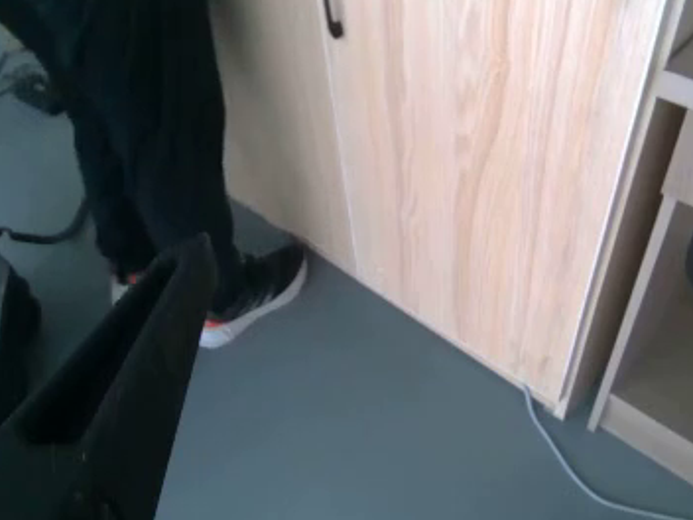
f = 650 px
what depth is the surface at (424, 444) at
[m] around 1.084 metres
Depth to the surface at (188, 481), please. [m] around 1.098 metres
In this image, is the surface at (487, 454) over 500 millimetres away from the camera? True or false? true
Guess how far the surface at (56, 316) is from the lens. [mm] around 1285 millimetres
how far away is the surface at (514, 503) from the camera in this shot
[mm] around 1006 millimetres
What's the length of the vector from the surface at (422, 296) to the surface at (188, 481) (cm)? around 50.3 centimetres
